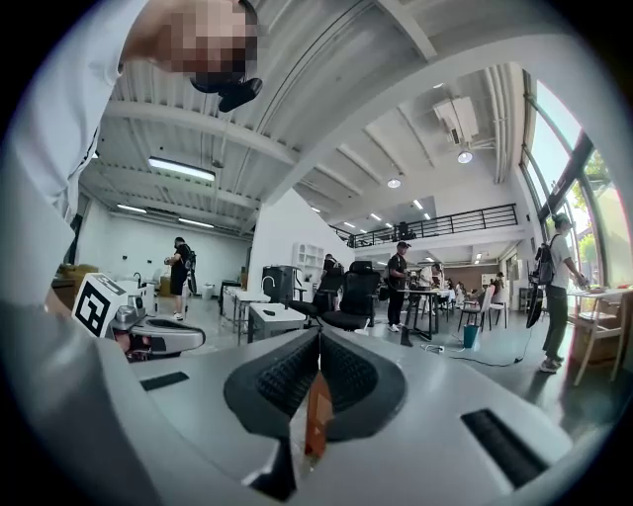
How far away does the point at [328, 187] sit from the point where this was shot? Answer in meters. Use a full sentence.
From where the picture was taken, the point at [328, 187] is about 8.35m away.
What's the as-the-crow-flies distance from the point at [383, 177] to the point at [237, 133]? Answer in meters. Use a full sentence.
The real-world distance between the point at [383, 177] and the point at [237, 133] is approximately 7.83m.
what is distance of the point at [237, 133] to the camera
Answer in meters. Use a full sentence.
The point at [237, 133] has a depth from the camera of 1.43m.
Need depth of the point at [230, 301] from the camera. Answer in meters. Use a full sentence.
The z-distance from the camera to the point at [230, 301] is 2.77m.
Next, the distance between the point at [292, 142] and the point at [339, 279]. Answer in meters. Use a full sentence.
The 3D distance between the point at [292, 142] and the point at [339, 279] comes to 2.19m.
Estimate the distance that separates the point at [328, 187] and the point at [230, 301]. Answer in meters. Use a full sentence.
The point at [328, 187] and the point at [230, 301] are 7.88m apart.
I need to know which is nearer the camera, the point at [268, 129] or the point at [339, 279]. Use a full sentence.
Out of the point at [268, 129] and the point at [339, 279], closest to the camera is the point at [268, 129].
